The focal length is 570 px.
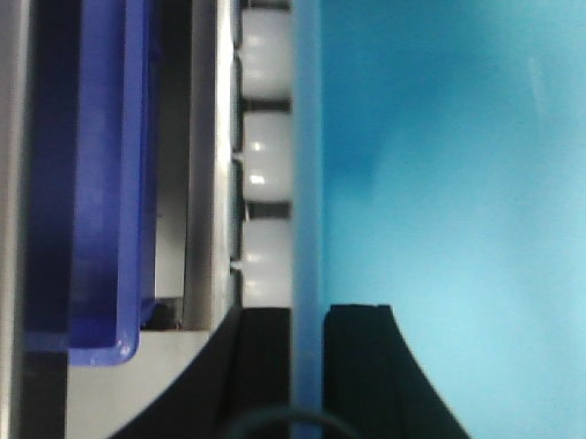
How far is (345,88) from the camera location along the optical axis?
20.9 cm

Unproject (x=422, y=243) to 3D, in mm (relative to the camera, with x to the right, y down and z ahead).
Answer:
(45, 8, 203)

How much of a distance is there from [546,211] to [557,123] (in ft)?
0.101

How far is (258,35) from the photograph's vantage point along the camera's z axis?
0.652 feet

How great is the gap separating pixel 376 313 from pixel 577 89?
5.37 inches

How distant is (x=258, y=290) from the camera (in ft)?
0.635

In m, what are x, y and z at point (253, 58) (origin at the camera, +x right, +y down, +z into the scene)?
(-0.014, -0.057, 0.199)

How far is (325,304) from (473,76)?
97 millimetres

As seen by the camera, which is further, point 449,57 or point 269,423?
point 449,57

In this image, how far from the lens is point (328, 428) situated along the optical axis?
0.077 metres

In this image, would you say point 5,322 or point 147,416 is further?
point 5,322

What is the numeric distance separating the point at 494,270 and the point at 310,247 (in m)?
0.116

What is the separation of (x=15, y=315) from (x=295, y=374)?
0.126 m

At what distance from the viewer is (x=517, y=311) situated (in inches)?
7.92

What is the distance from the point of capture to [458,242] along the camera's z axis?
200mm

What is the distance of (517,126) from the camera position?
0.642 ft

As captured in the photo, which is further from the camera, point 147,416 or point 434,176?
point 434,176

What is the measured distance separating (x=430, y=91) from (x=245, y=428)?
0.150 m

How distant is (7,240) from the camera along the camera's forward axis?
177 mm

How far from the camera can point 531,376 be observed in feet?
0.666

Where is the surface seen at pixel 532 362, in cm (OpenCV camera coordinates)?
(8.3, 4.9, 20.3)
